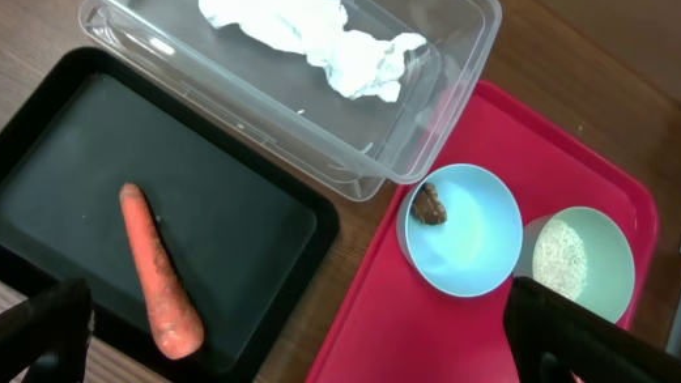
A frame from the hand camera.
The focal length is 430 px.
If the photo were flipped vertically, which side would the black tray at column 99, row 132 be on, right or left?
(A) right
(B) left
(B)
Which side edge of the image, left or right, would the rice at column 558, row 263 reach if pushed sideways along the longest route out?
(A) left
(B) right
(A)
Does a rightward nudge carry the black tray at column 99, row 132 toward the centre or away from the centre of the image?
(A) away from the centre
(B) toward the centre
(B)
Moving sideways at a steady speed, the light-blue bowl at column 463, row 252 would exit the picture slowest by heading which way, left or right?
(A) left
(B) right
(A)
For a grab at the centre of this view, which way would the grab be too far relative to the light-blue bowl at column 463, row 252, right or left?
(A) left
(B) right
(A)
